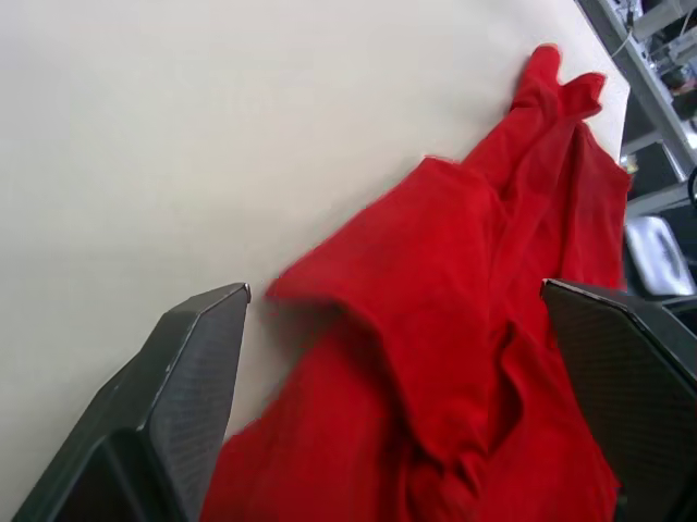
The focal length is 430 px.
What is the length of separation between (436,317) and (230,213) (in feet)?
0.225

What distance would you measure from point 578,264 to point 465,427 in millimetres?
170

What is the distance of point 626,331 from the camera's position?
0.070 m

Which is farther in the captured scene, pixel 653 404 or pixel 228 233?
pixel 228 233

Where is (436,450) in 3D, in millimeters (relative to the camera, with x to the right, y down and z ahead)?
(23, 49, 110)

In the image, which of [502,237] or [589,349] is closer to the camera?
[589,349]

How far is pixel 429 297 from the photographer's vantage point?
0.417 feet

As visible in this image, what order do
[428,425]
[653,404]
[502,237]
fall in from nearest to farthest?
[653,404], [428,425], [502,237]

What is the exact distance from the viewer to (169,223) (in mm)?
118

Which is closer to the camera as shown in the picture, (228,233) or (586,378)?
(586,378)

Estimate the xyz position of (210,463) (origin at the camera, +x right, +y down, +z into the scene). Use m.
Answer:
(-0.024, 0.035, 0.073)

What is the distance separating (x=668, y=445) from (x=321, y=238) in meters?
0.109

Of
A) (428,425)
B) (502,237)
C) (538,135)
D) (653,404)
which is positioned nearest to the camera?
(653,404)

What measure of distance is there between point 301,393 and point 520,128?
23.4 cm

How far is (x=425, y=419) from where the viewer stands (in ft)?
0.359

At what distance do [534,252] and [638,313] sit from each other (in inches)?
6.51

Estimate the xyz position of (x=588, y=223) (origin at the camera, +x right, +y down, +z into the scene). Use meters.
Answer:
(0.159, -0.024, 0.281)

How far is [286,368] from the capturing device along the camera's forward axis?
0.115m

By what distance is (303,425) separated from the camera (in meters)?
0.099

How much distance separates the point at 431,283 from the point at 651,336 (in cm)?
7.0

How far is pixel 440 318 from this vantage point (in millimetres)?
126

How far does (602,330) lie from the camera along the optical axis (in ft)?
0.253

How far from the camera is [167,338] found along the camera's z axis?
67 mm
